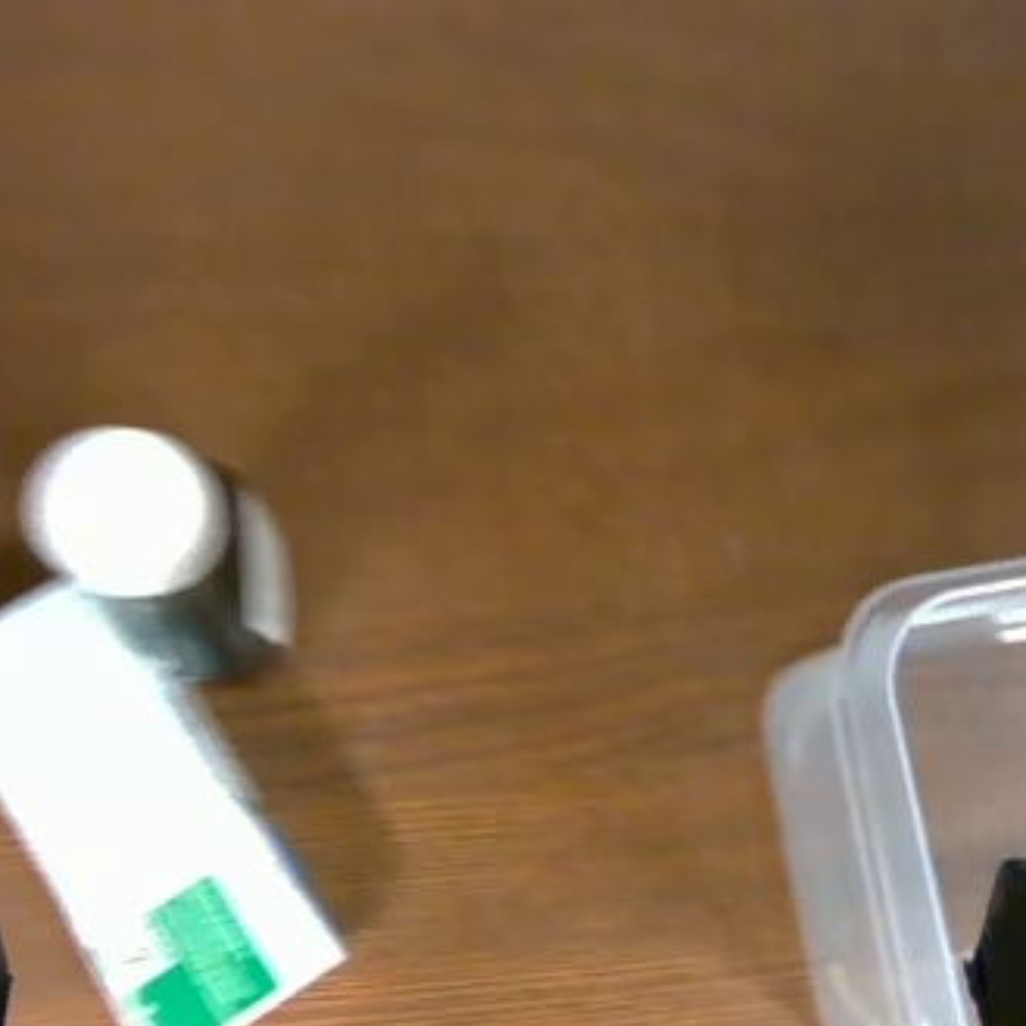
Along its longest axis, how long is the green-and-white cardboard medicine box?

about 12.0 cm

